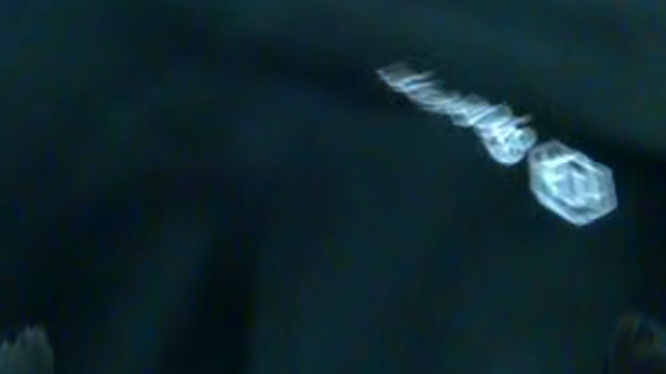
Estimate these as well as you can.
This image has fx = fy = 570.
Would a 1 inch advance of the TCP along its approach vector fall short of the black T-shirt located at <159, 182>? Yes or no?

yes

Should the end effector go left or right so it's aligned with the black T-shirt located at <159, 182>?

left

